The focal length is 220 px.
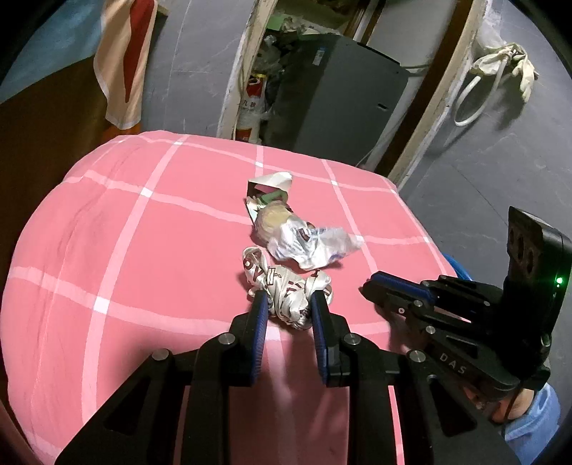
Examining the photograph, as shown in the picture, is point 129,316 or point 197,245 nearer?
point 129,316

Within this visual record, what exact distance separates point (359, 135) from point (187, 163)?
107.5 cm

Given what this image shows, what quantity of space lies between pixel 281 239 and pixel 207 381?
0.372 feet

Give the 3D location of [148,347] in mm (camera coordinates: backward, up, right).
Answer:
(-90, -57, -74)

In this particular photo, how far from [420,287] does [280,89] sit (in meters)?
1.402

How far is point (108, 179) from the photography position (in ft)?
0.455

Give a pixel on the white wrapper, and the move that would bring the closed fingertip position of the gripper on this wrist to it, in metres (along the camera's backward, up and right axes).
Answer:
(311, 247), offset (-0.025, 0.030, 0.017)

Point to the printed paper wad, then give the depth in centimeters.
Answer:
(286, 297), 11.6 centimeters

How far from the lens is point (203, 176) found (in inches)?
7.91

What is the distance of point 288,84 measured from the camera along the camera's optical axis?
103.8 cm

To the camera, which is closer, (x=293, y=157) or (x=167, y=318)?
(x=167, y=318)

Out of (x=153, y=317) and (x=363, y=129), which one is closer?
(x=153, y=317)

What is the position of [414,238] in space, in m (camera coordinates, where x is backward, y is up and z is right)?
(-0.245, 0.003, 0.160)

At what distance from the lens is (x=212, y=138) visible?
26.7 cm

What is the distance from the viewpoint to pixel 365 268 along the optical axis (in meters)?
0.193

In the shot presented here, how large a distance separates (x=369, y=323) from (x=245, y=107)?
1.490m

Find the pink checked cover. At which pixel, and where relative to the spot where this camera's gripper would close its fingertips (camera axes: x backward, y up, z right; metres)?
[143, 272], offset (0.014, 0.015, -0.091)

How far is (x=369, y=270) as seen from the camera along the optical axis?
0.635ft

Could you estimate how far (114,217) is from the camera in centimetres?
12.5

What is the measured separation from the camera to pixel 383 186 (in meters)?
0.320
